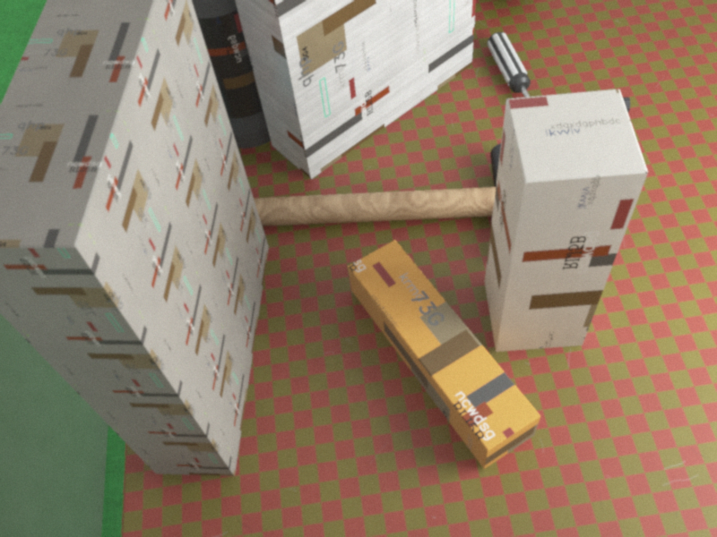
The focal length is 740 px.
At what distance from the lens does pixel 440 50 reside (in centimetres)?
69.2

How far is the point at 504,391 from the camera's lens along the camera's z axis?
51.1 cm

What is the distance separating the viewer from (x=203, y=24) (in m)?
0.588

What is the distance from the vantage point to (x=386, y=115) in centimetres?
69.8

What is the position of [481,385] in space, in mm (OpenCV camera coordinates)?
(86, 81, 515)

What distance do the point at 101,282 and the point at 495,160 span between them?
417 mm

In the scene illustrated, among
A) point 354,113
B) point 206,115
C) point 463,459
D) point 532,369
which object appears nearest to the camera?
point 206,115

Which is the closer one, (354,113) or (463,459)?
(463,459)

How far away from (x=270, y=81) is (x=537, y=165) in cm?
28.6

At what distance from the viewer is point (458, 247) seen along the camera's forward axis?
626 millimetres

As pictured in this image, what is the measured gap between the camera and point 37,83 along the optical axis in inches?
13.63

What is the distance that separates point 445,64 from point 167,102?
38.6cm

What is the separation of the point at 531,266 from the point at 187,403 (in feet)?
0.744

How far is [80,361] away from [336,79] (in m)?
0.336

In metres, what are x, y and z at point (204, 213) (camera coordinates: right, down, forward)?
(-0.095, -0.034, 0.458)

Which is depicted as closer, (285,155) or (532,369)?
(532,369)

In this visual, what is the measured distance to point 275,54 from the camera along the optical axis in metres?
0.572

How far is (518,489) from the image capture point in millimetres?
512

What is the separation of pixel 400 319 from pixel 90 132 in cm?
28.5

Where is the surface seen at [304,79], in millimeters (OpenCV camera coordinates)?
(-43, -150, 589)

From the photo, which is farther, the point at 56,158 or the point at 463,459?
the point at 463,459

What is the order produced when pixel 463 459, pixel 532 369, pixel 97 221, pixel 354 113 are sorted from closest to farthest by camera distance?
pixel 97 221 < pixel 463 459 < pixel 532 369 < pixel 354 113

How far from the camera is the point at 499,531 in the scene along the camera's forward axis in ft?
1.633
